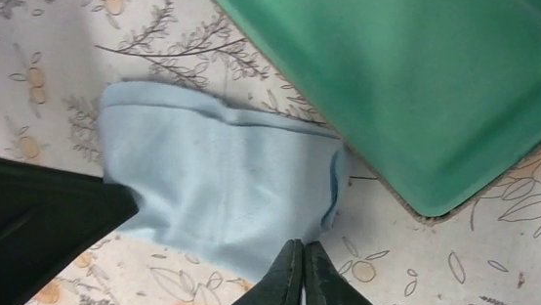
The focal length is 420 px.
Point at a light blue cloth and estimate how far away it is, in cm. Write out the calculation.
Position in the image: (234, 176)
Edges: (101, 151), (333, 217)
Size in pixels = sqrt((333 - 101)^2 + (217 - 151)^2) = 241 px
True size ≈ 10.2 cm
Distance from the camera = focal length * true size / size in pixels = 420 * 10.2 / 241 = 17.8 cm
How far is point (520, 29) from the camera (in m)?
0.121
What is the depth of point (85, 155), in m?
0.196
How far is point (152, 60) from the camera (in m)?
0.167
